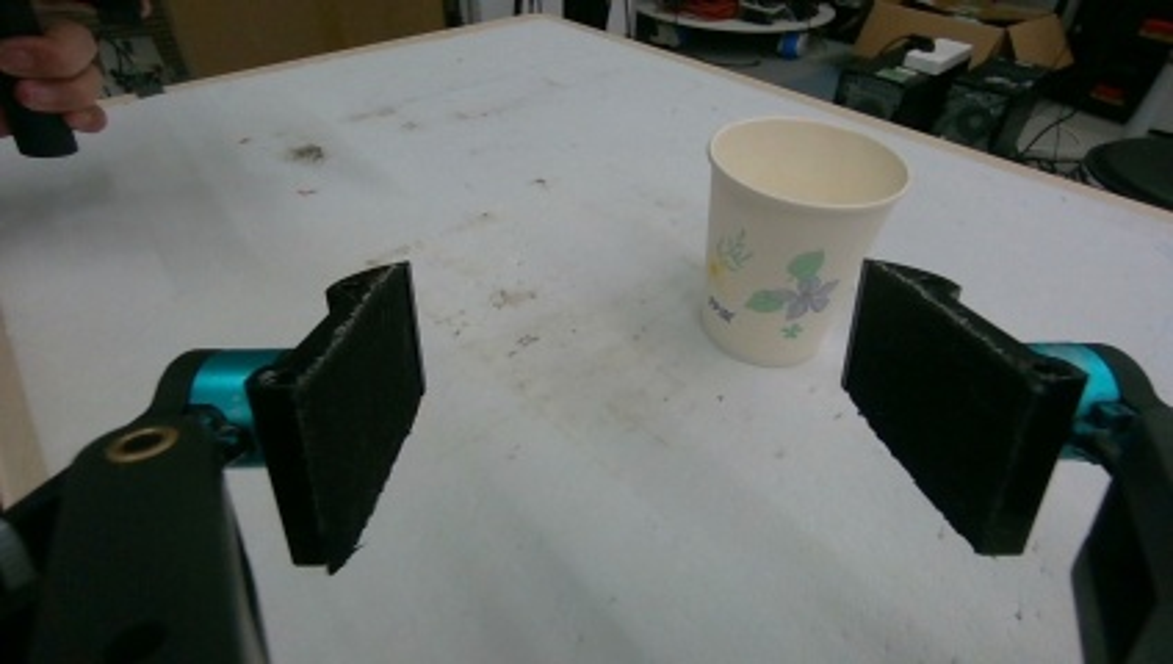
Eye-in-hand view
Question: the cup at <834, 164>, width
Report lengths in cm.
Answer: 5.6 cm.

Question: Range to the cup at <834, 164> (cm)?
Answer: 24.1 cm.

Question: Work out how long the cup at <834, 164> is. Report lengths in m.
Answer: 0.096 m.

